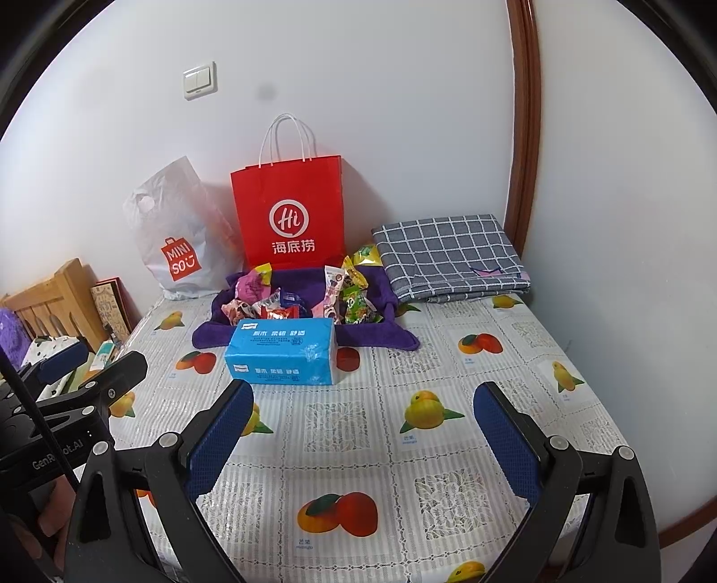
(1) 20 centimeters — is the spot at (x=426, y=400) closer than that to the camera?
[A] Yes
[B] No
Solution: B
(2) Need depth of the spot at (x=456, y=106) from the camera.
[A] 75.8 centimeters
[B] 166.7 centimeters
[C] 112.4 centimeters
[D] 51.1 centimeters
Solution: D
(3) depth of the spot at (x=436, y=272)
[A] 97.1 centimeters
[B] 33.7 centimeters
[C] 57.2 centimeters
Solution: C
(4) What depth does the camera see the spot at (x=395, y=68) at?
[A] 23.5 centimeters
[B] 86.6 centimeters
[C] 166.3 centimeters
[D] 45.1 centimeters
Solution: D
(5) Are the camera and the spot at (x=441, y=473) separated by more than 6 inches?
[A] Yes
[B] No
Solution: A
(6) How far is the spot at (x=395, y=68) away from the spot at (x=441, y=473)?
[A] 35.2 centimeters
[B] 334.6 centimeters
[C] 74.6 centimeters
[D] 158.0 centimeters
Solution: C
